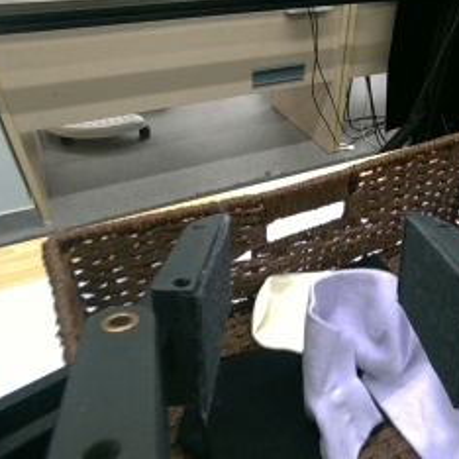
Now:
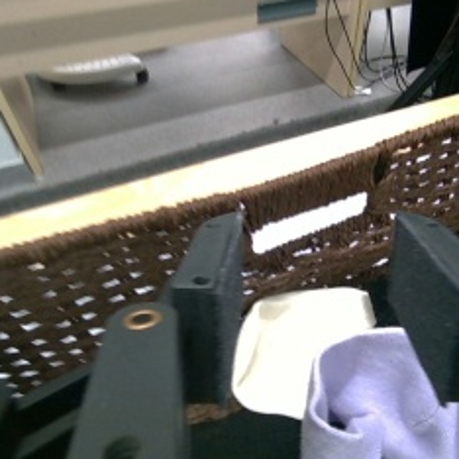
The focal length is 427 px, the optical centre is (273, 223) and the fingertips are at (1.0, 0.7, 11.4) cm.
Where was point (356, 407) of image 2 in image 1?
[337, 327]
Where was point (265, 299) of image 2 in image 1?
[274, 275]
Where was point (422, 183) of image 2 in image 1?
[383, 197]
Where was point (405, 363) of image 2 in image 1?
[366, 293]
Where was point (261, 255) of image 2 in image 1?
[271, 243]
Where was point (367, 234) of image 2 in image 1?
[345, 232]
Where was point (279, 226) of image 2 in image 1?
[284, 221]
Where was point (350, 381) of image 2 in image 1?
[333, 311]
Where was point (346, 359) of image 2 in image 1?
[330, 293]
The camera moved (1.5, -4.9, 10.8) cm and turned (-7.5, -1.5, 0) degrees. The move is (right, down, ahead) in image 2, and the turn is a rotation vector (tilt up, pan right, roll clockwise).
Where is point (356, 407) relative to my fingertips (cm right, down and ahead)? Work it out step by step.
In image 1: (337, 327)
Lens distortion: small
With the camera's turn undone = (337, 327) rotated by (7.5, 1.5, 0) degrees = (347, 270)
Parallax in y = 270 - 407 = -137 px
Pixels from centre = 270 - 223 = 47 px
Depth = (focal length * move down - pixels from centre * move ahead) / parallax = (427 * (-4.9) - 47 * 10.8) / (-137) = (-2092.3 - 507.6) / (-137) = -2599.9 / (-137) = 19.0 cm
Right of the camera = (x - centre x) * depth / focal length = (356 - 273) * 19.0 / 427 = 3.7 cm
Down from the camera = (y - centre y) * depth / focal length = (407 - 223) * 19.0 / 427 = 8.2 cm
From the fingertips = (right, down, depth) - fingertips = (3.7, 8.2, 19.0) - (1.0, 0.7, 11.4) = (2.7, 7.5, 7.6) cm
Between the fingers? no
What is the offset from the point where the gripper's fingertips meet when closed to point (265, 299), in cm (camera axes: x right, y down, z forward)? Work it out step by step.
In image 1: (274, 275)
Lens distortion: small
With the camera's turn undone = (274, 275) rotated by (7.5, 1.5, 0) degrees = (285, 219)
Parallax in y = 219 - 299 = -80 px
Pixels from centre = 219 - 223 = -4 px
Depth = (focal length * move down - pixels from centre * move ahead) / parallax = (427 * (-4.9) - (-4) * 10.8) / (-80) = (-2092.3 - (-43.2)) / (-80) = -2049.1 / (-80) = 25.6 cm
Right of the camera = (x - centre x) * depth / focal length = (265 - 273) * 25.6 / 427 = -0.5 cm
Down from the camera = (y - centre y) * depth / focal length = (299 - 223) * 25.6 / 427 = 4.6 cm
From the fingertips = (right, down, depth) - fingertips = (-0.5, 4.6, 25.6) - (1.0, 0.7, 11.4) = (-1.5, 3.9, 14.2) cm
Between the fingers? no
